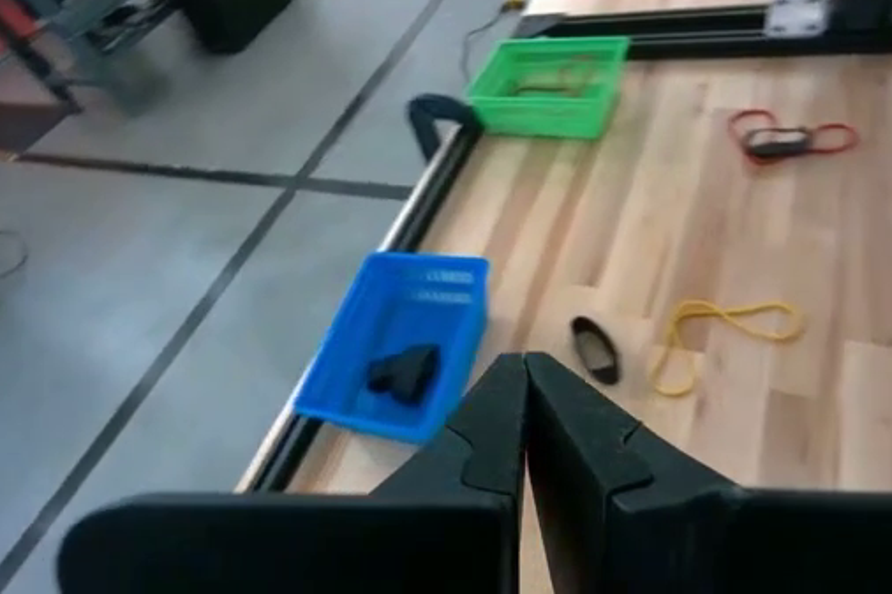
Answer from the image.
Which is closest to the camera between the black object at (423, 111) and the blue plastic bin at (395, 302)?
The blue plastic bin
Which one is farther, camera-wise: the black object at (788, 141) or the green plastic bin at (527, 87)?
The green plastic bin
